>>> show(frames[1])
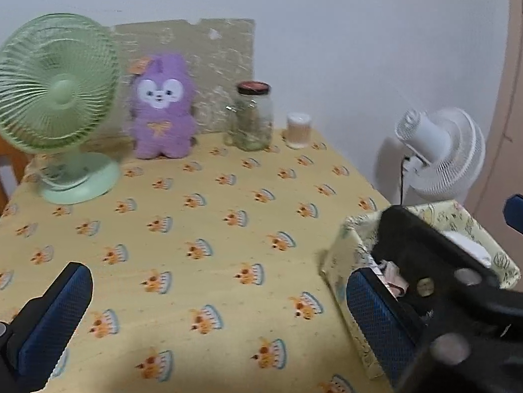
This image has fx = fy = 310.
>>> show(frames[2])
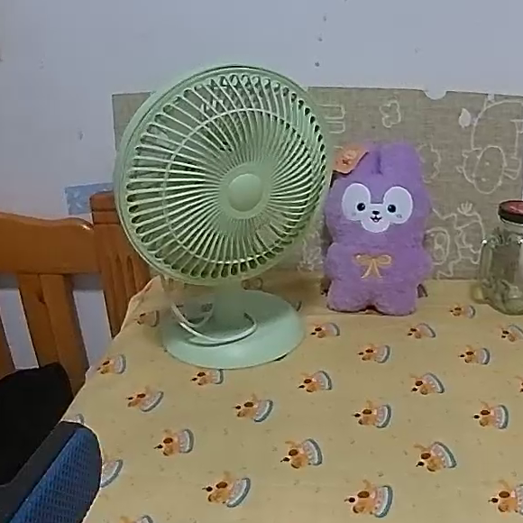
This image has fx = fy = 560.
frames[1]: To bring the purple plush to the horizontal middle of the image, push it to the right.
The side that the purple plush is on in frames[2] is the right.
